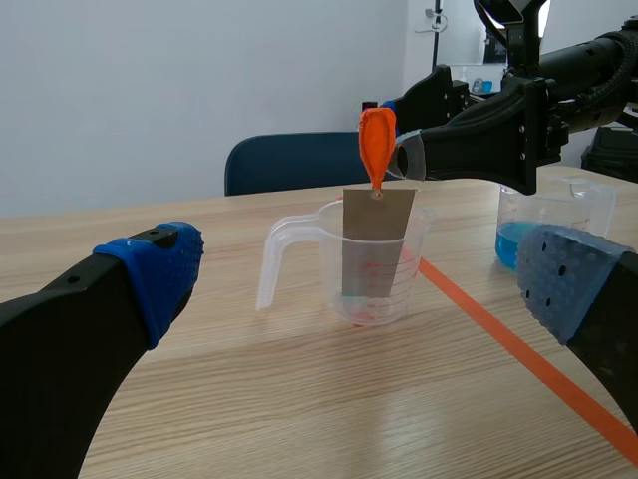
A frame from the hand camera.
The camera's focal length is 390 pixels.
Input: Is the spot at pixel (341, 183) out past 190 centimetres from the camera?
Output: no
Input: Tell me: the plate or the spot at pixel (297, 51), which is nearer the camera?
Output: the plate
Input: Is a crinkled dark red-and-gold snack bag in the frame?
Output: no
Input: Along the viewing direction, how far away is the spot at pixel (471, 227)?
Output: 53 centimetres
